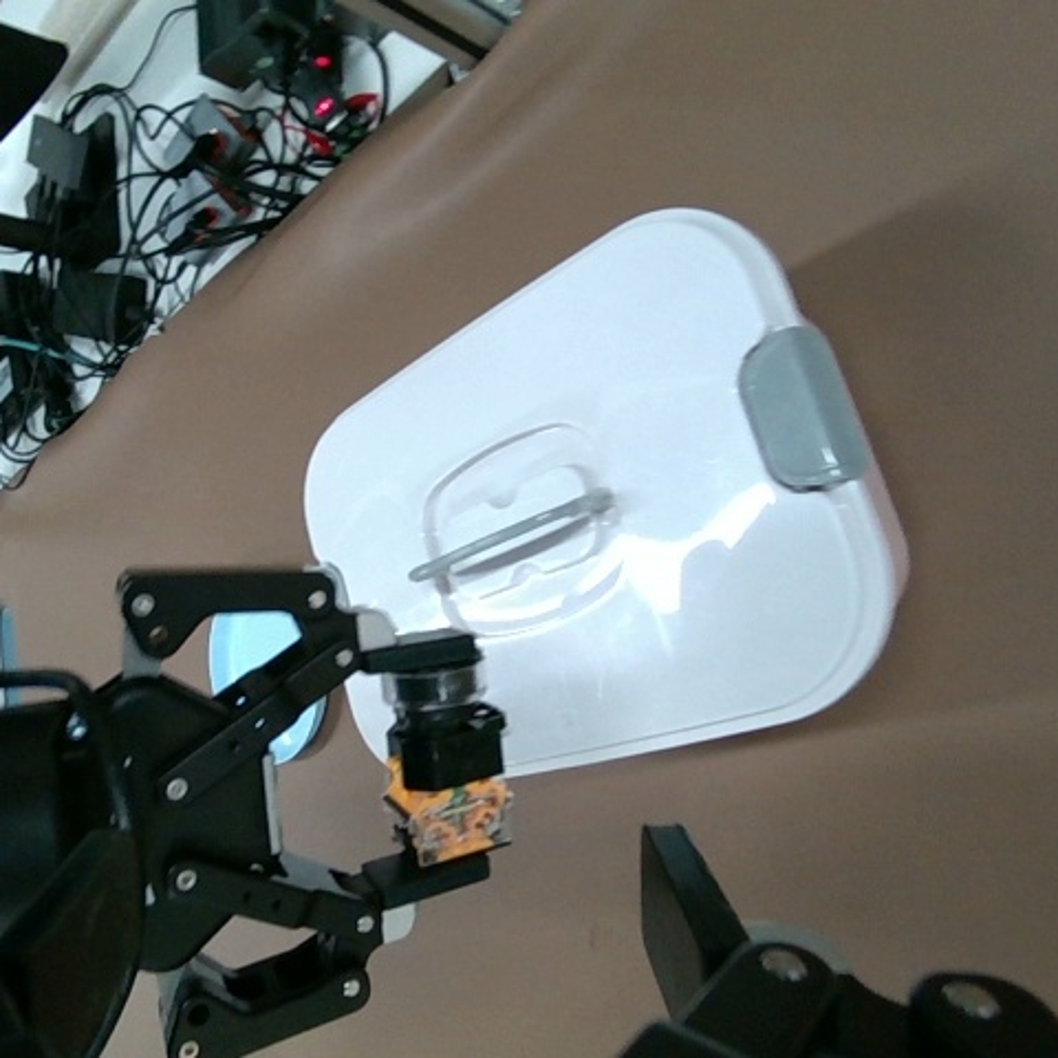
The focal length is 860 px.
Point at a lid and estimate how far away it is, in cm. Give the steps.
Position in the image: (620, 510)
Edge pixels: (484, 313), (755, 728)
Size in the image = √((755 − 484)² + (728 − 313)²) = 496 px
Actual size ≈ 24.7 cm
Distance = focal length × actual size / size in the image = 860 × 24.7 / 496 = 42.8 cm
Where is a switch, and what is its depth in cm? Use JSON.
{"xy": [448, 761], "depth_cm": 22.5}
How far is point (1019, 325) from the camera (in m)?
0.420
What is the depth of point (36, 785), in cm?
19.5
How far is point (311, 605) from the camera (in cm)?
22.7
